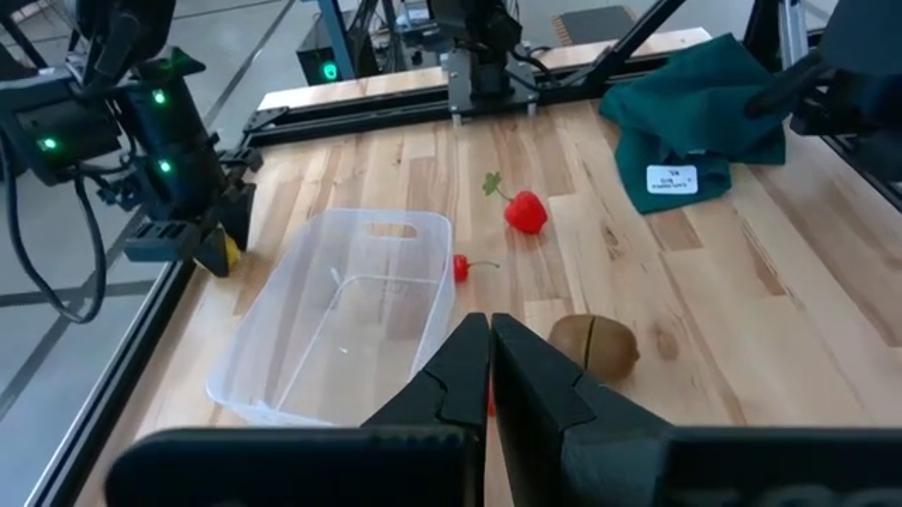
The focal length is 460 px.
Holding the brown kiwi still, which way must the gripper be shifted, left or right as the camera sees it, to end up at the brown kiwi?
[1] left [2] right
2

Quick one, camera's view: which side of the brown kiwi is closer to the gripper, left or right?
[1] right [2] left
2

